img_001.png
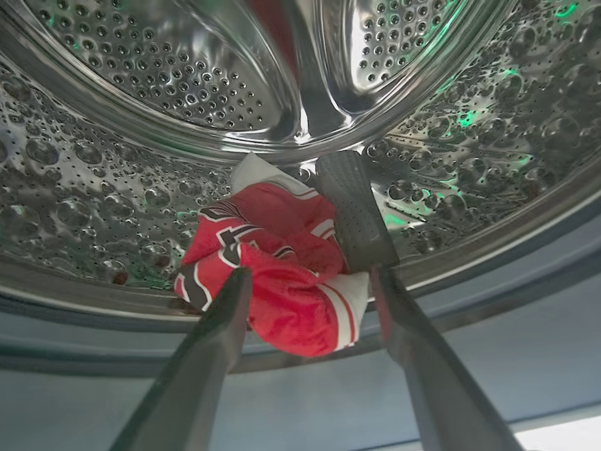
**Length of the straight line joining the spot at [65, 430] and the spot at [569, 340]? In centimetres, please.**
I'd say 21.3 cm.

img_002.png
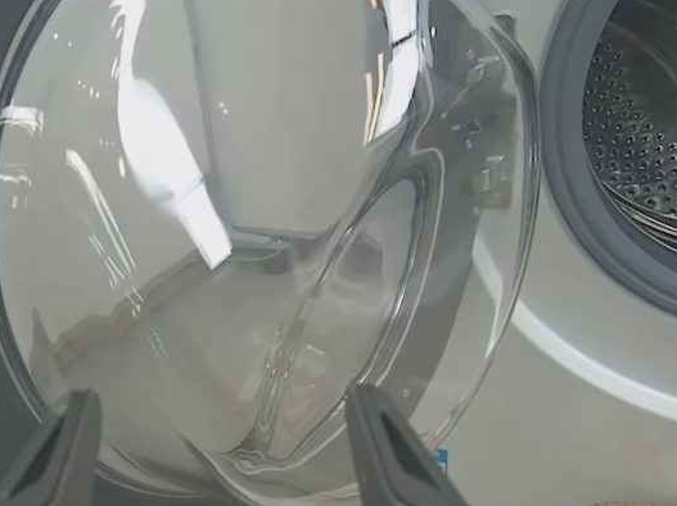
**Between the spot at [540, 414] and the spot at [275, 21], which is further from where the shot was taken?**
The spot at [540, 414] is further.

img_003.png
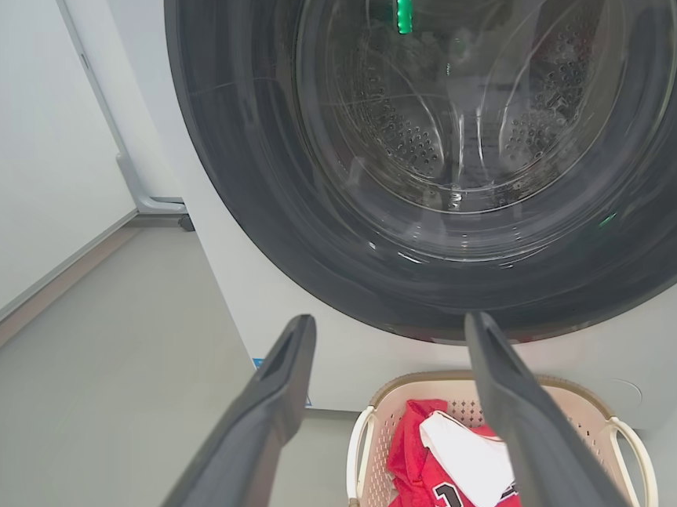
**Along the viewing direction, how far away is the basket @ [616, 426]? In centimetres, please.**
36.6 cm or so.

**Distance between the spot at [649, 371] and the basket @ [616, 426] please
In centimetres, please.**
9.2 cm or so.

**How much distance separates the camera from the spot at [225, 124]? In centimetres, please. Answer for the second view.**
Its depth is about 22.5 cm.

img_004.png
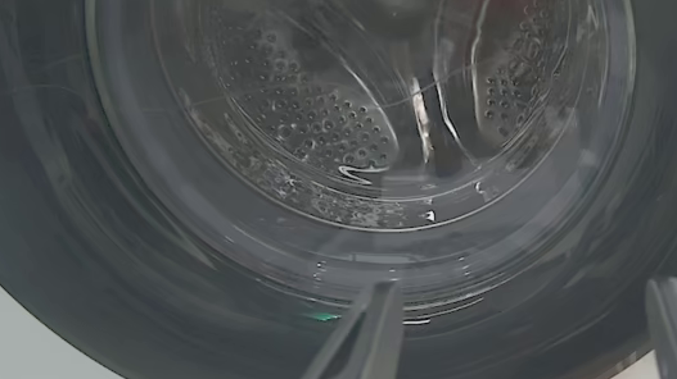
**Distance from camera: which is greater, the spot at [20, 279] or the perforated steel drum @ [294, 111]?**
The farther one is the perforated steel drum @ [294, 111].

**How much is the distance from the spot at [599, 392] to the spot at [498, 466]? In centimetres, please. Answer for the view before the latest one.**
They're about 16.9 cm apart.

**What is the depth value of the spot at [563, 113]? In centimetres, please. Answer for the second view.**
Its depth is about 48.5 cm.

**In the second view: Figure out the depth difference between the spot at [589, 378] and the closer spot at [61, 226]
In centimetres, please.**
It's 33.5 cm farther away.

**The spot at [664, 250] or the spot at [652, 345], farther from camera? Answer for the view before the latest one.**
the spot at [652, 345]

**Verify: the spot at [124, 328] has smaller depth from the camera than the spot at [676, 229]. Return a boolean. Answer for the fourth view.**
false

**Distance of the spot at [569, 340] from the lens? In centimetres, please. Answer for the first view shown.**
Estimated at 11.8 cm.

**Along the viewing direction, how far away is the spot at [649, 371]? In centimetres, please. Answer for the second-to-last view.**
40.3 cm from the camera.

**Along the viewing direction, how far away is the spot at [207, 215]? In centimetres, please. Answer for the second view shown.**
22.2 cm from the camera.

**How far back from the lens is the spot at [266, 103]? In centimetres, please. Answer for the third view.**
33.9 cm, roughly.

